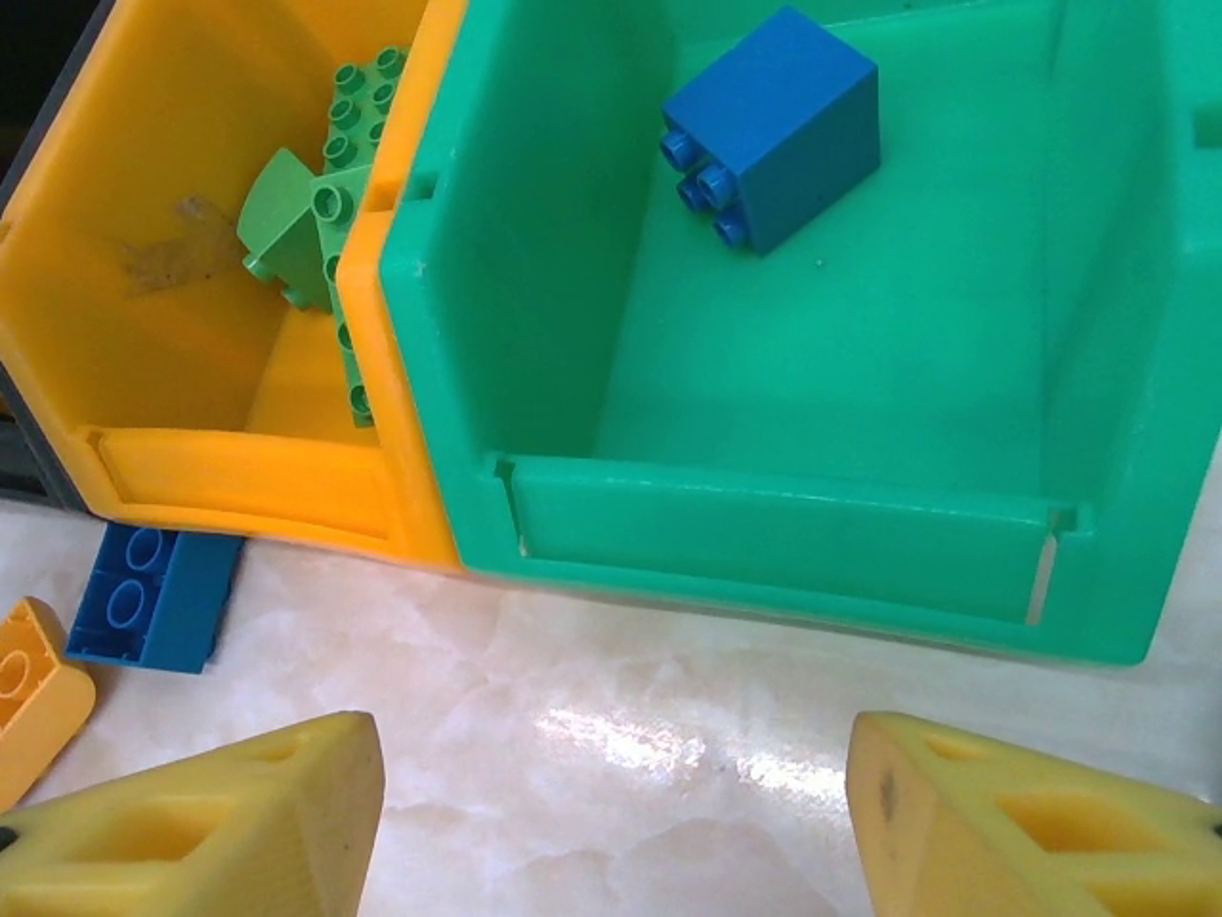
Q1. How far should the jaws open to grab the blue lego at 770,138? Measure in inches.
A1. 2

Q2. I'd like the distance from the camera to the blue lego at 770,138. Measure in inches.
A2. 6

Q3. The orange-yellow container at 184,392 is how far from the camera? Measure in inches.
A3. 8

